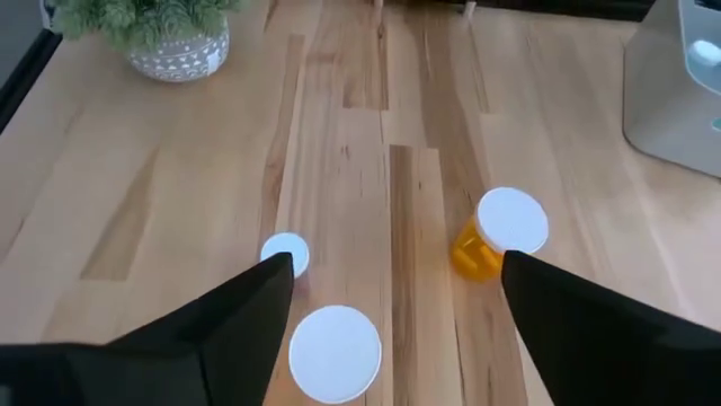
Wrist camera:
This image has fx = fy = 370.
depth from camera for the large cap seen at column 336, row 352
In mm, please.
177 mm
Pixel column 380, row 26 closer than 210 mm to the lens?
no
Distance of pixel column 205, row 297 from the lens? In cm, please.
7.5 cm
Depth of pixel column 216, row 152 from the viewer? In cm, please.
30.2 cm
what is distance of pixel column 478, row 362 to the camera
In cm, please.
24.3 cm
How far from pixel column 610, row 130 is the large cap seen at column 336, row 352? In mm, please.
345 mm
